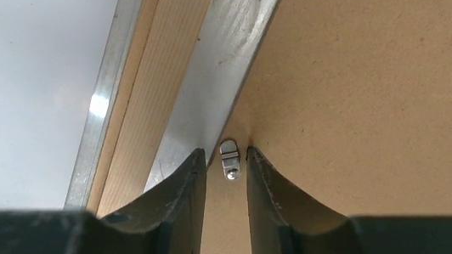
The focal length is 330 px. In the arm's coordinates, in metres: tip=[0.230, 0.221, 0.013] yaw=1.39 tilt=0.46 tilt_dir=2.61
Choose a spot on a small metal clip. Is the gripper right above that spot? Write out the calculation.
Small metal clip: pixel (228, 147)
Spot straight below the gripper: (225, 154)
Gap right in the image ≈ 0.001 m
Gap up in the image ≈ 0.003 m
Image right, in the arm's axes = (cos(yaw), sin(yaw)) = (cos(1.39), sin(1.39)) = (0.180, 0.984)
Image up, in the arm's axes = (-sin(yaw), cos(yaw)) = (-0.984, 0.180)
Move = gap right × image right + gap up × image up = 0.001 × (0.180, 0.984) + 0.003 × (-0.984, 0.180) = (-0.003, 0.002) m
Target = tip + move = (0.230, 0.221) + (-0.003, 0.002) = (0.227, 0.223) m
Length of the move = √((-0.003)² + 0.002²) = 0.004 m
Lined up (within 0.02 m)? 0.004 < 0.02, so yes
